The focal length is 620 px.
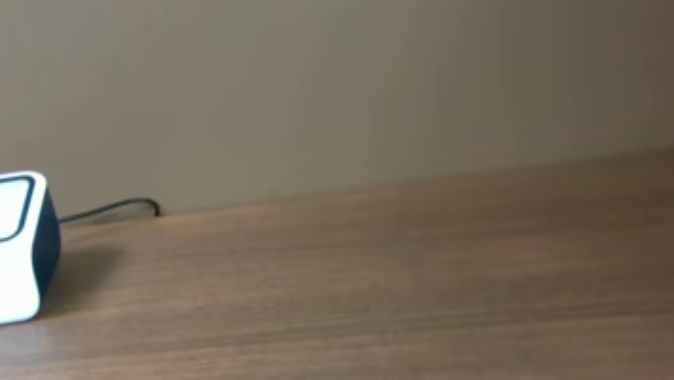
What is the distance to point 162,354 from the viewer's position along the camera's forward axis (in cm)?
41.2

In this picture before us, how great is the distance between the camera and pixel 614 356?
1.267 ft

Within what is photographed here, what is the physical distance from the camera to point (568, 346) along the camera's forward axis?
0.397 metres

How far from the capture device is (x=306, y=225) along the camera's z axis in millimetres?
577

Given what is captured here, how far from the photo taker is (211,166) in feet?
2.018

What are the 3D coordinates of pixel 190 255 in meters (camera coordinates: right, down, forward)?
(-0.132, 0.059, 0.539)

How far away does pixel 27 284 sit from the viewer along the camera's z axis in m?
0.450

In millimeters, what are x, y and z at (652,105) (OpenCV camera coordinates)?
(299, -80, 650)

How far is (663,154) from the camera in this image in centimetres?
65.5

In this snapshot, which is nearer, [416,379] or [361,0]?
[416,379]

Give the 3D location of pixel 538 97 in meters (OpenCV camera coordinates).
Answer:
(0.189, -0.087, 0.632)

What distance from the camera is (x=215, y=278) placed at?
50.1 centimetres

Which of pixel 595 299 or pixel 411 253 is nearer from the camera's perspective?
pixel 595 299

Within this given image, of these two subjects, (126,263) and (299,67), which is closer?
(126,263)

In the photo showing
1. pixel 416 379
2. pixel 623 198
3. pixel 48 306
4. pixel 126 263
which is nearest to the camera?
pixel 416 379

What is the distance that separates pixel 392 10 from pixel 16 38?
34.7 cm

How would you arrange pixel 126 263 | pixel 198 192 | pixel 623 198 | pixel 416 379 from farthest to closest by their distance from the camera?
pixel 198 192 > pixel 623 198 > pixel 126 263 > pixel 416 379

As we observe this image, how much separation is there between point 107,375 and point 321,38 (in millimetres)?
351

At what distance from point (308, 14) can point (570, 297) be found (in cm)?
32.1

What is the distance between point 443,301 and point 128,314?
23.8 cm

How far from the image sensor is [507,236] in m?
0.530

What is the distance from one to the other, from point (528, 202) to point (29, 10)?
19.08 inches

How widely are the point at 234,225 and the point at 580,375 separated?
0.330 metres
